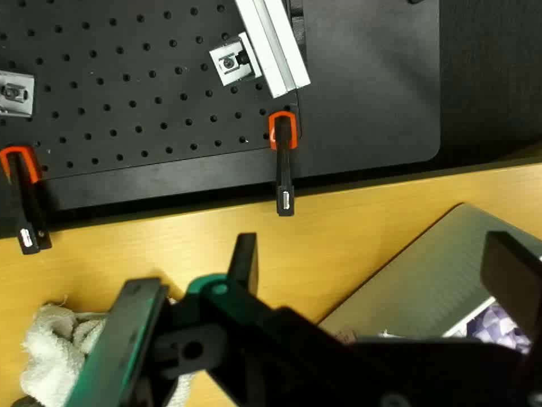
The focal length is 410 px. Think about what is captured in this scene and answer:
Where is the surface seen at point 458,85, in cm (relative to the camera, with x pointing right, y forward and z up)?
(54.5, 116.9, 34.3)

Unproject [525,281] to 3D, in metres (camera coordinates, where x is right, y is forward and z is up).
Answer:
(0.078, 0.121, -0.024)

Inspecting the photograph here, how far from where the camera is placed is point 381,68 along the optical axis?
1.381 ft

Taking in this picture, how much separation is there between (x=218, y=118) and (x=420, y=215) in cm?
25.3

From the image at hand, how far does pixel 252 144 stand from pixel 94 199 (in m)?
0.180

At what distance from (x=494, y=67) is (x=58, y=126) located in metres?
1.167

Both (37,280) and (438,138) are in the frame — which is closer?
(438,138)

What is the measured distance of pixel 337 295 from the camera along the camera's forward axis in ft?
1.645

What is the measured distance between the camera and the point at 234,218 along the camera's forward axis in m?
0.471

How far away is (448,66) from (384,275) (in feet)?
2.991

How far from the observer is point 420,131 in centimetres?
44.3

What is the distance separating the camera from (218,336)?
10.6cm

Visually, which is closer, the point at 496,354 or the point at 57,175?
the point at 496,354

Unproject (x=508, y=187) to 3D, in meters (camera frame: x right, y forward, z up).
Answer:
(0.277, 0.466, 0.019)

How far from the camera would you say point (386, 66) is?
42.1 centimetres

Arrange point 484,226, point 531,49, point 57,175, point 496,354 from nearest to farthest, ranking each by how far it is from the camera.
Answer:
point 496,354, point 484,226, point 57,175, point 531,49

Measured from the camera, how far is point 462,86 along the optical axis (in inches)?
46.07

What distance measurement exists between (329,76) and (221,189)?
17.2 cm

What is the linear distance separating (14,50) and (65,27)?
0.052 metres

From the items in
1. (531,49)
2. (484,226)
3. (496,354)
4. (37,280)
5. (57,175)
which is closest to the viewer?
(496,354)

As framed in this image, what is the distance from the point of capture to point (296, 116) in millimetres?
432

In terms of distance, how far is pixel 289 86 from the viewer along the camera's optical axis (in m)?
0.386

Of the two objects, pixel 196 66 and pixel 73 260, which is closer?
pixel 196 66
